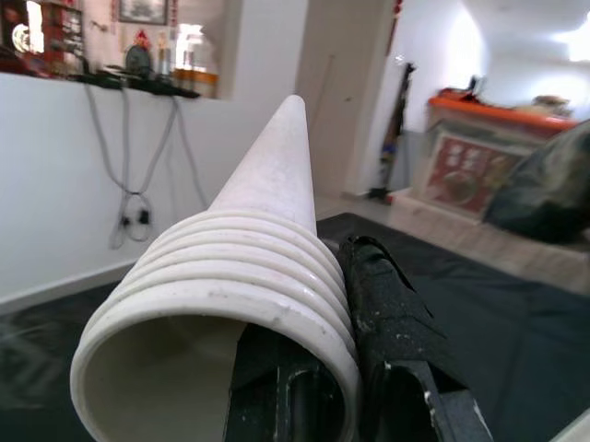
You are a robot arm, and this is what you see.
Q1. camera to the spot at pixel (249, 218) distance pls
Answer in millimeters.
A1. Looks like 76 mm.

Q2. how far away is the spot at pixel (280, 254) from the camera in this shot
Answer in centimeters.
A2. 6.9 cm or so.

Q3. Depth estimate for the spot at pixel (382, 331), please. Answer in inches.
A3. Roughly 2.4 in from the viewpoint.

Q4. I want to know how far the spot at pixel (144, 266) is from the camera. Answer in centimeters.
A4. Its depth is about 6.8 cm.

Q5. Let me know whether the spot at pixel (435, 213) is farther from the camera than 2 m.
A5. No.

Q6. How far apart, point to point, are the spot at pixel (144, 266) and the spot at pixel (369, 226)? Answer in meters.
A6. My estimate is 0.742 m.

